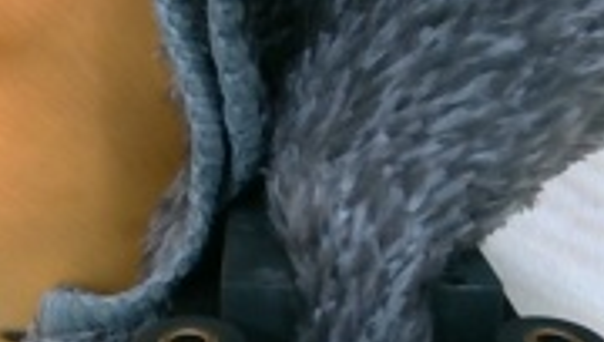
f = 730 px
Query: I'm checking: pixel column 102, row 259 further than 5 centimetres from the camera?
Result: yes
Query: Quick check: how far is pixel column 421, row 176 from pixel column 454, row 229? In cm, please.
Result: It comes to 0.7 centimetres.
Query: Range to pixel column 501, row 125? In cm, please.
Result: Roughly 7.6 centimetres from the viewpoint.
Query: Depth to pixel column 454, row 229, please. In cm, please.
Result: I'd estimate 8.0 centimetres.
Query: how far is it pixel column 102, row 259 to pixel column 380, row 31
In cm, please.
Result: My estimate is 5.0 centimetres.
